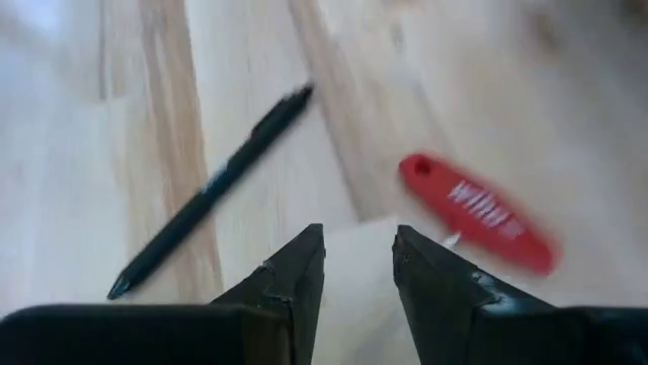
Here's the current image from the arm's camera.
Comparing the red T-handled key @ [473, 208] with the dark stick @ [289, 107], the nearer to the camera is the red T-handled key.
The actual length of the red T-handled key @ [473, 208] is close to 3 in.
In the real scene, the red T-handled key @ [473, 208] and the dark stick @ [289, 107] are separated by 4 in, point to point.
